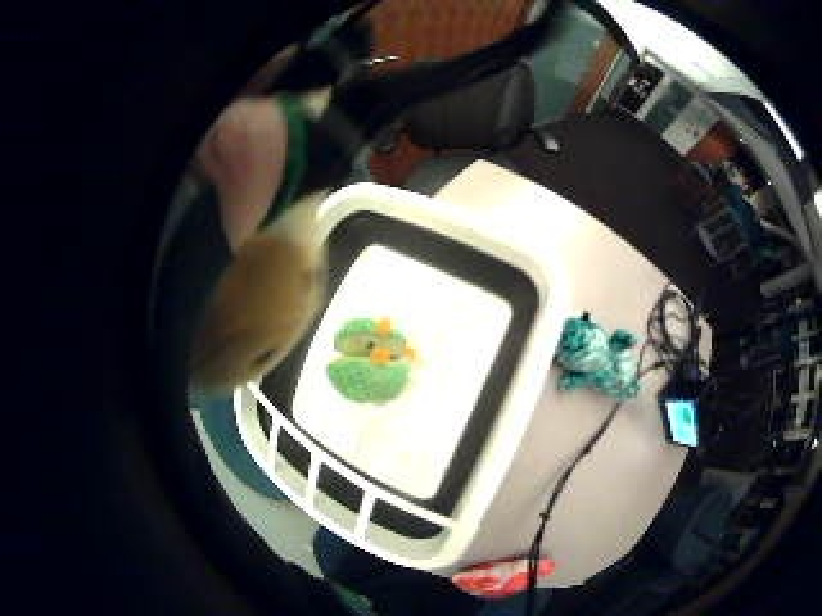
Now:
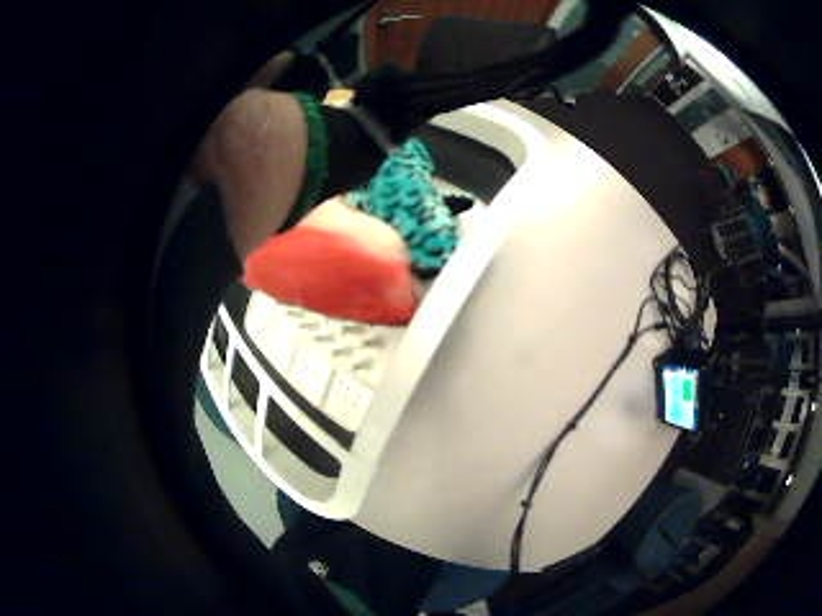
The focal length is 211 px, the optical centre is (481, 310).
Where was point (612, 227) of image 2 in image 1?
[610, 287]
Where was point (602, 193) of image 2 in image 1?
[598, 255]
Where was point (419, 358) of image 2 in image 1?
[499, 451]
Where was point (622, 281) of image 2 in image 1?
hidden
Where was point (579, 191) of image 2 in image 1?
[579, 260]
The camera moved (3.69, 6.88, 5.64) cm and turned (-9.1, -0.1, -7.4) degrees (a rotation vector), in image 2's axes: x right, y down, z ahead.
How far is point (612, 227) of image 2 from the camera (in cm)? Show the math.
In image 1: (610, 287)
Lens distortion: too large to triangulate
Depth by eye ≈ 28.3 cm
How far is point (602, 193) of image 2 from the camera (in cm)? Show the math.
In image 1: (598, 255)
Lens distortion: too large to triangulate
Depth by eye ≈ 28.8 cm
